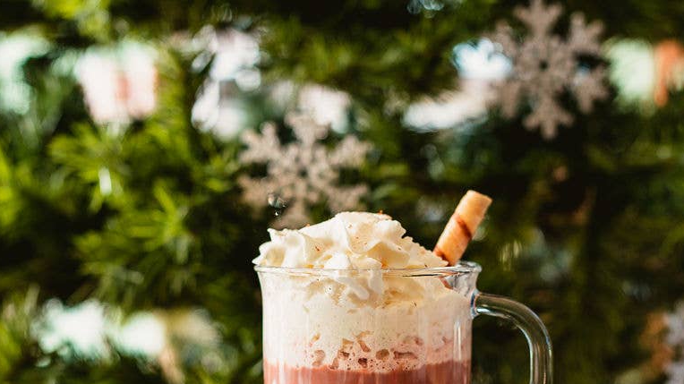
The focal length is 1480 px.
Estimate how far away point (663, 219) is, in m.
0.90
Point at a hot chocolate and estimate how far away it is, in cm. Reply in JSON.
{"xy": [362, 364], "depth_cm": 60.4}
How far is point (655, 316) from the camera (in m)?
0.99
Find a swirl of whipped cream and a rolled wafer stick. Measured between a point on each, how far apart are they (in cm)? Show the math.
Swirl of whipped cream: at (358, 299), depth ≈ 59.7 cm
Rolled wafer stick: at (462, 226), depth ≈ 63.7 cm
Gap across the image ≈ 5.5 cm
Depth gap = 63.7 − 59.7 = 4.0 cm
Total distance = √(gap across the image² + depth gap²) = √(5.5² + 4.0²) = 6.8 cm
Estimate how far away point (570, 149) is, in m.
0.90
